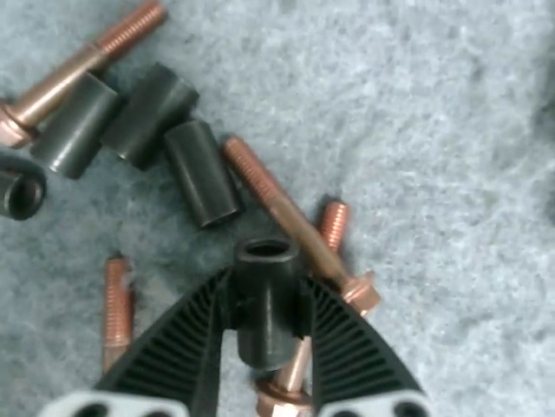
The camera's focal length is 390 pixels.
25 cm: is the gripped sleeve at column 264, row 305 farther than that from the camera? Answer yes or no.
No
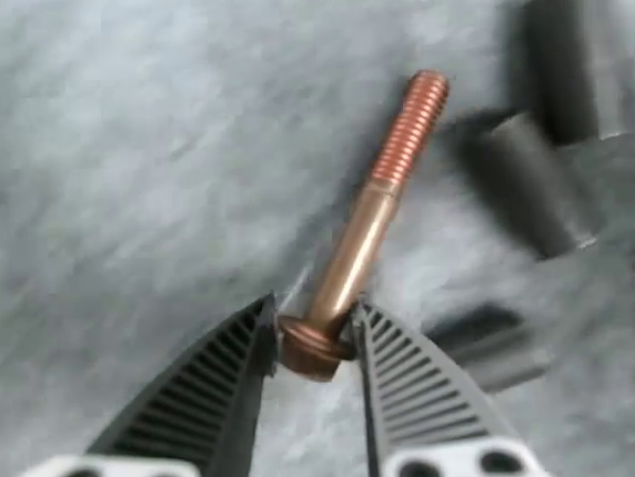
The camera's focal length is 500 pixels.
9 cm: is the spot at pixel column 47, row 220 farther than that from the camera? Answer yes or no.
Yes
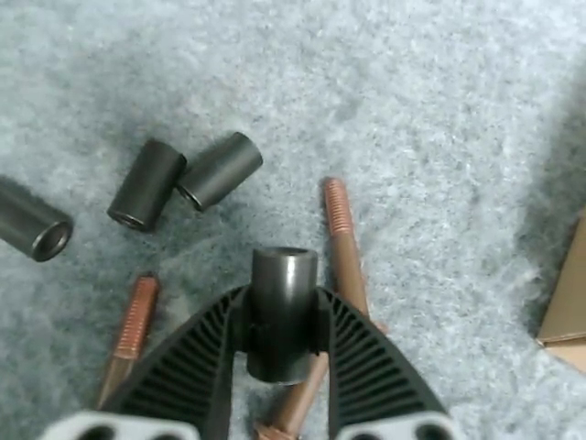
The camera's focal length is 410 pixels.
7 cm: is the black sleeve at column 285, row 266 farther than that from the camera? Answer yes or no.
Yes
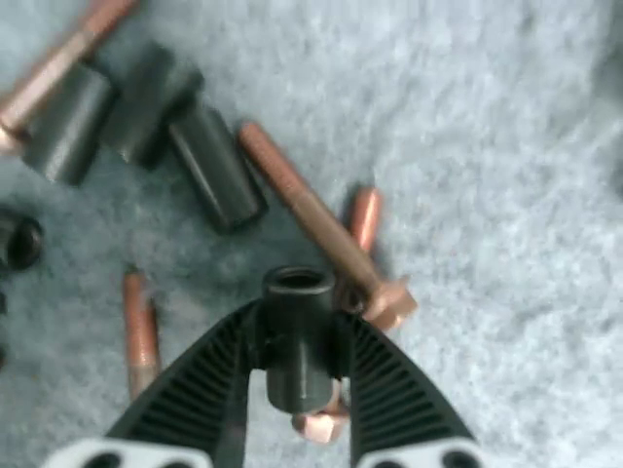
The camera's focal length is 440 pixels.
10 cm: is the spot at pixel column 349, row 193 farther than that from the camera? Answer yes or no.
Yes
